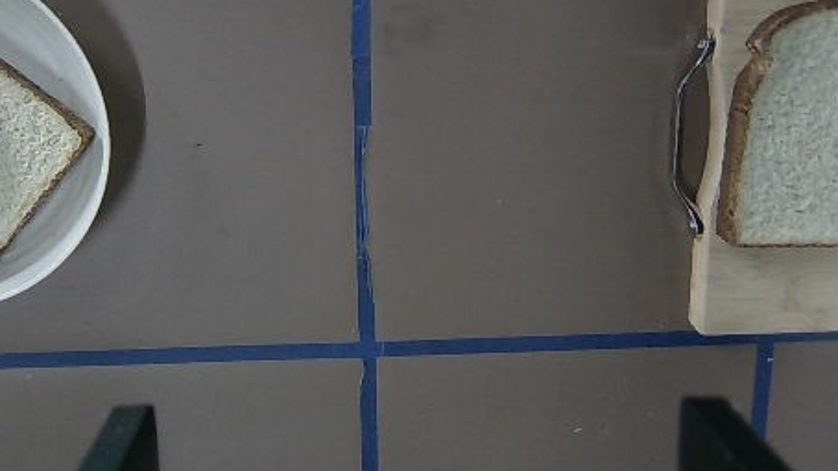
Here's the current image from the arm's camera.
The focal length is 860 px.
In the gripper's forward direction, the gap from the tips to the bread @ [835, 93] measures 30.0 centimeters.
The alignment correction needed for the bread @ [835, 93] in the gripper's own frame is 24.4 centimeters to the right and 3.4 centimeters up.
